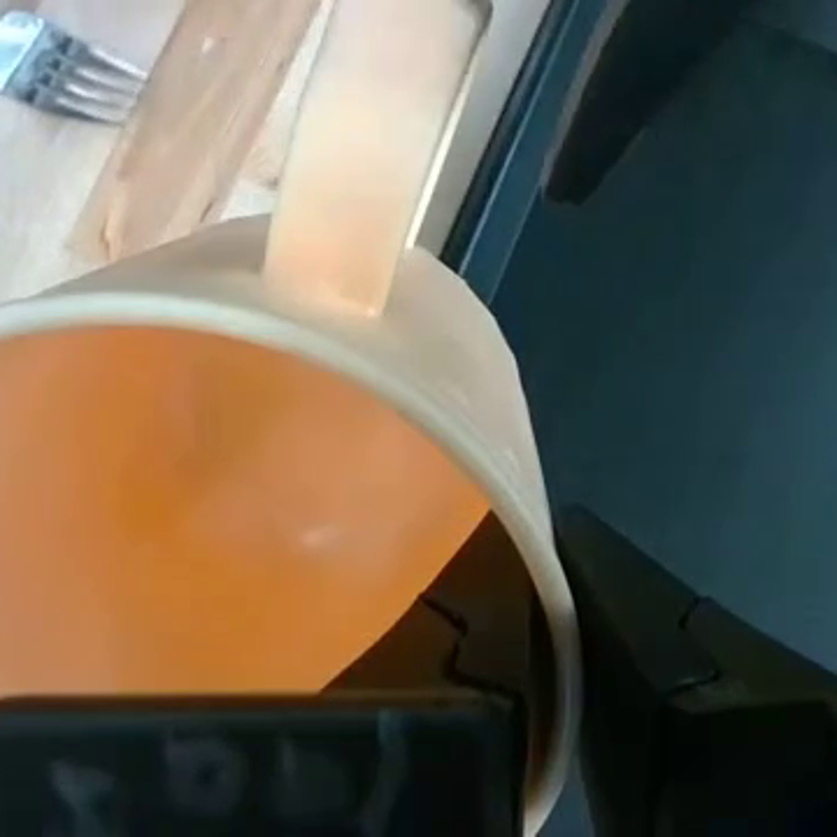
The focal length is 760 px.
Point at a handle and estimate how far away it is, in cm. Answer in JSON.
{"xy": [354, 175], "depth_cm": 6.9}
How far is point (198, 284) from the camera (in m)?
0.07
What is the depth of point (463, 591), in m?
0.08
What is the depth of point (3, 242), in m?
0.25
